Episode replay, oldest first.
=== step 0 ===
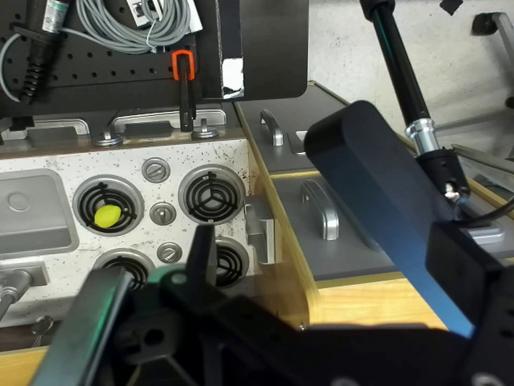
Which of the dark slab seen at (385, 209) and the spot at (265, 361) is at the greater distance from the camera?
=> the dark slab seen at (385, 209)
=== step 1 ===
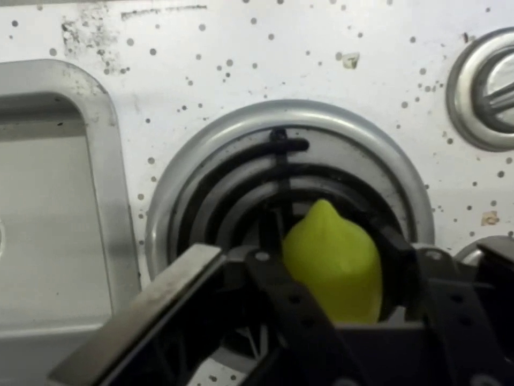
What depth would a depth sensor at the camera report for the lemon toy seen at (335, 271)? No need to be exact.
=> about 136mm
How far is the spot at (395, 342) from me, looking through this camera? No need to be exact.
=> about 92mm
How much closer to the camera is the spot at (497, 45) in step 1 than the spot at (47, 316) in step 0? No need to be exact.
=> 671mm
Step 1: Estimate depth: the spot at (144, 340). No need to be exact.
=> about 88mm
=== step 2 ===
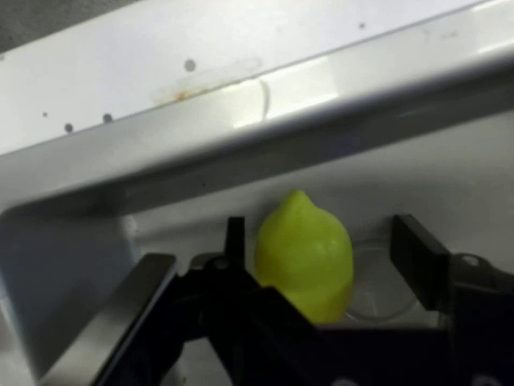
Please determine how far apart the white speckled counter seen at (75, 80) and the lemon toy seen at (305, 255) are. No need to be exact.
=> about 94mm
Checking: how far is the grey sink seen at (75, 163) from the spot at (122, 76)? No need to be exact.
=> about 27mm
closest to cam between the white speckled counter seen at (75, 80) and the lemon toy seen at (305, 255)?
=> the white speckled counter
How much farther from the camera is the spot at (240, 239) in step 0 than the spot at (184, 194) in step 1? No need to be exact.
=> 661mm
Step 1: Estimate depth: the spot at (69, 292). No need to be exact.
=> about 231mm
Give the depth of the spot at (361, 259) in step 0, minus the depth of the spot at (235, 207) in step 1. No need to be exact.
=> 220mm
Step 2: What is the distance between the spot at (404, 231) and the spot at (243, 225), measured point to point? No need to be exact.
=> about 65mm
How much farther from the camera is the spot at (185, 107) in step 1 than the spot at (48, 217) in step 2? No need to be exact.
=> 34mm
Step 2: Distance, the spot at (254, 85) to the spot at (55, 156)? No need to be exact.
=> about 56mm
